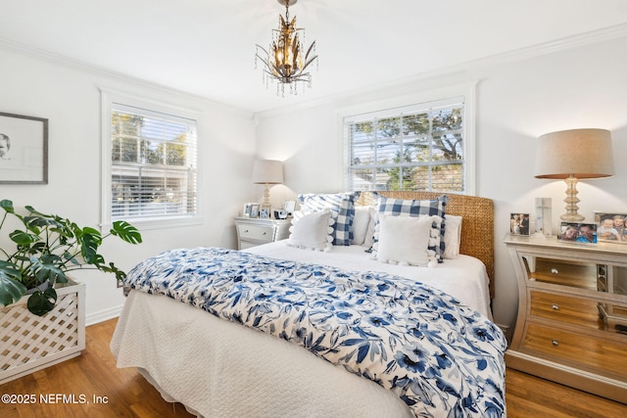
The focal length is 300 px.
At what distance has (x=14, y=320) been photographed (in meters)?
1.97

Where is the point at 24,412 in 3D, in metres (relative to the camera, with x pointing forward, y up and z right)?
(1.64, -1.13, -1.61)

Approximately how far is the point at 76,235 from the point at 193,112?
1935 mm

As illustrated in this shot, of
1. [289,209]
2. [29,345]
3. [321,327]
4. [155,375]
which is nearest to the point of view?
[321,327]

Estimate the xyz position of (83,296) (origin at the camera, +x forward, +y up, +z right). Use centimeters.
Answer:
(228, -67, -177)

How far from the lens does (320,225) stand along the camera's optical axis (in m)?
2.66

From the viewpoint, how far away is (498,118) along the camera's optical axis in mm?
2557

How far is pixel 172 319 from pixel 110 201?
6.48 feet

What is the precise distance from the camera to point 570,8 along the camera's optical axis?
1866 mm

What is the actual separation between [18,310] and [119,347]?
2.61ft

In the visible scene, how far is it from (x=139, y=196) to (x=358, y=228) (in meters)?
2.34

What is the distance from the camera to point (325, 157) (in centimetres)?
360

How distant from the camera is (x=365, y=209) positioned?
2.87m

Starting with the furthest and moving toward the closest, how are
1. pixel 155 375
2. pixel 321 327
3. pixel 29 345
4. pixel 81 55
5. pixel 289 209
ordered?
pixel 289 209 → pixel 81 55 → pixel 29 345 → pixel 155 375 → pixel 321 327

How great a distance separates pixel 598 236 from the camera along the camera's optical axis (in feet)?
6.61

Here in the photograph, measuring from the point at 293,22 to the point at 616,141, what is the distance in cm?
240

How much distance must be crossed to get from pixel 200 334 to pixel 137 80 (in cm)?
279

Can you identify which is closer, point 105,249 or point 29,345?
point 29,345

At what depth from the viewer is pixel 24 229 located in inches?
95.5

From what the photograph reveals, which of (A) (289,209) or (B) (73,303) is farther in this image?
(A) (289,209)

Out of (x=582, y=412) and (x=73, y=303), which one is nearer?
(x=582, y=412)

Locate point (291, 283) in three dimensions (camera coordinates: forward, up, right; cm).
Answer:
(148, -37, -11)

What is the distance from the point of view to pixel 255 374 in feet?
3.68
